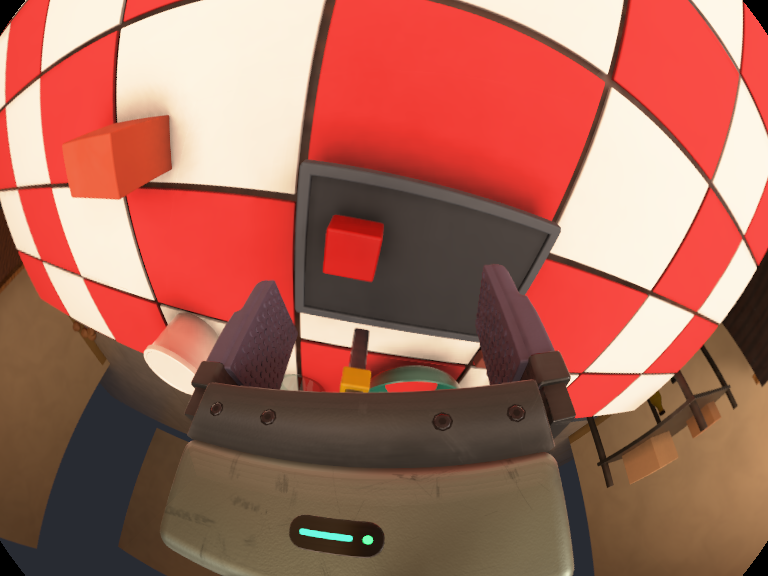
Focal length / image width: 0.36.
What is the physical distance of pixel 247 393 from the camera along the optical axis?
6.7 centimetres

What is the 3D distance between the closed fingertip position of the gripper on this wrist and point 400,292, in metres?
0.129

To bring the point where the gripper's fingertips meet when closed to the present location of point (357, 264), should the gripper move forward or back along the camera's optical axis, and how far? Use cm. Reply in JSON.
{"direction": "forward", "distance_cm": 7.3}

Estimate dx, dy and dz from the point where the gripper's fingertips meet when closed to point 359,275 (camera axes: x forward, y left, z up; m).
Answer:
(0.079, 0.016, 0.017)

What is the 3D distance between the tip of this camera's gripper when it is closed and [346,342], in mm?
243

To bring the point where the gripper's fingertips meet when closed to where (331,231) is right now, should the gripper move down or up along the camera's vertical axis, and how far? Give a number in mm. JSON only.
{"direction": "up", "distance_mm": 47}

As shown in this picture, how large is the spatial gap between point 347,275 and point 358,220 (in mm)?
43

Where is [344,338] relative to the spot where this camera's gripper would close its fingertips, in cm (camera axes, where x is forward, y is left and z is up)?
(22.4, 4.9, -5.8)

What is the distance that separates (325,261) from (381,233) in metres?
0.047

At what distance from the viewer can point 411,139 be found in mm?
204

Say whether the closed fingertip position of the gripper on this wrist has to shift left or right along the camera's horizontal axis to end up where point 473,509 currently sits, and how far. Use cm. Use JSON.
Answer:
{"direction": "right", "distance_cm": 1.9}

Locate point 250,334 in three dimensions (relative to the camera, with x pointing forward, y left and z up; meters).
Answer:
(0.100, 0.053, -0.018)

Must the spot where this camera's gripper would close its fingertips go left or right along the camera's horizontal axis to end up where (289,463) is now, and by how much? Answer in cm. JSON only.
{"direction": "left", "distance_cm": 1.9}

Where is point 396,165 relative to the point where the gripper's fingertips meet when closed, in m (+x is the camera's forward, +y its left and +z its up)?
(0.088, -0.013, 0.111)

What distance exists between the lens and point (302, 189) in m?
0.195

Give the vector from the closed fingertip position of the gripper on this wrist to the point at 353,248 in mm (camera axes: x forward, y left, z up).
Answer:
(64, 19, 36)

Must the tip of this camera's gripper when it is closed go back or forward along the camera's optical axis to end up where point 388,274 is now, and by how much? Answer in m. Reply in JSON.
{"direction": "forward", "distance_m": 0.115}

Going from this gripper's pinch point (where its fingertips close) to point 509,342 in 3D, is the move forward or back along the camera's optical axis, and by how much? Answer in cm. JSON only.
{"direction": "back", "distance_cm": 4.7}

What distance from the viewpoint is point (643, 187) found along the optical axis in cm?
19.8

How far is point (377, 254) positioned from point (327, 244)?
37 millimetres
